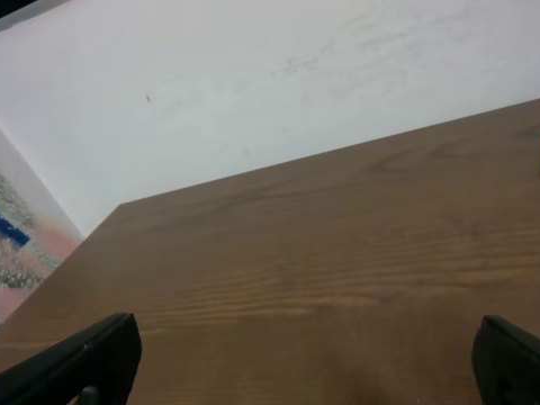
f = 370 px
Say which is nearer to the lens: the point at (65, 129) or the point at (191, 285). The point at (191, 285).
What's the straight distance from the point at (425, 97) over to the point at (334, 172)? About 0.188 m.
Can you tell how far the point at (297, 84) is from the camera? About 0.581 m.
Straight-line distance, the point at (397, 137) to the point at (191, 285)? About 0.379 m.
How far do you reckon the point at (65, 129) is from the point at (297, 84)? About 0.449 m.
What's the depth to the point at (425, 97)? About 0.547 m.
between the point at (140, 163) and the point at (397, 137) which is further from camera The point at (140, 163).
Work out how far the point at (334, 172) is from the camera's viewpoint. About 0.540 m.
